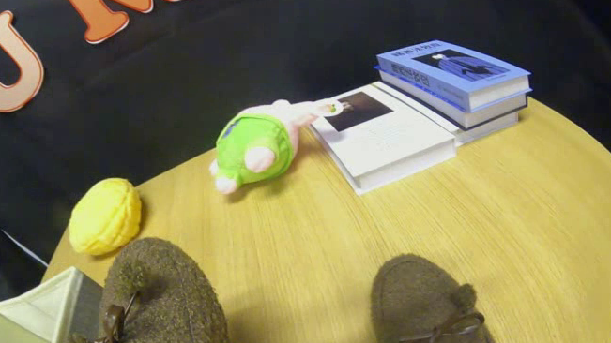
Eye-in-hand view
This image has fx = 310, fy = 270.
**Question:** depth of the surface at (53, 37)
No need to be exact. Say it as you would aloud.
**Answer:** four hundred seventy-two millimetres

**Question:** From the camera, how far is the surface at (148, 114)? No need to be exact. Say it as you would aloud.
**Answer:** six hundred forty-three millimetres

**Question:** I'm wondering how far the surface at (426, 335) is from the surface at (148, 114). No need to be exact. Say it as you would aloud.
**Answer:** seven hundred seven millimetres

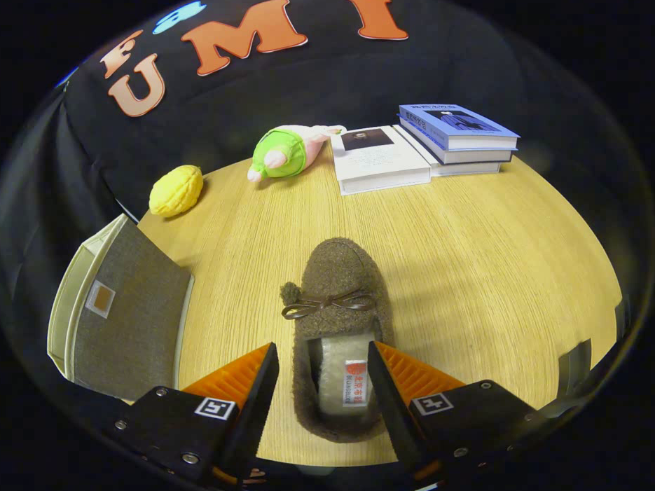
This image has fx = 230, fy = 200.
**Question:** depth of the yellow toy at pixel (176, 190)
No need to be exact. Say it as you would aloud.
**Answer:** four hundred sixty millimetres

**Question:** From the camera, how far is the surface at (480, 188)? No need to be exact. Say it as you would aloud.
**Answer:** three hundred twenty-two millimetres

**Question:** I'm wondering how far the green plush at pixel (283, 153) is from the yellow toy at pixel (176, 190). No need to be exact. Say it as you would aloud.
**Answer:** three hundred three millimetres

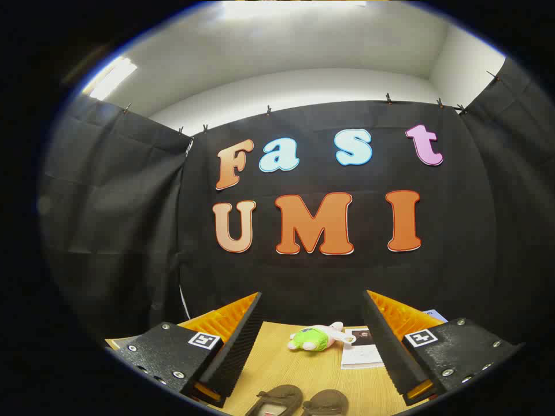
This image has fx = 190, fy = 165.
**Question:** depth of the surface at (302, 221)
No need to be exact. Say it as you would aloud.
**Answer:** eight hundred forty-two millimetres

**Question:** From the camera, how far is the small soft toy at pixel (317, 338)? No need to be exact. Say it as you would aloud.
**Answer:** four hundred seventeen millimetres

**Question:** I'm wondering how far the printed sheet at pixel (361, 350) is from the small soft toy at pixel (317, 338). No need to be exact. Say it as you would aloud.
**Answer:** one hundred forty-six millimetres

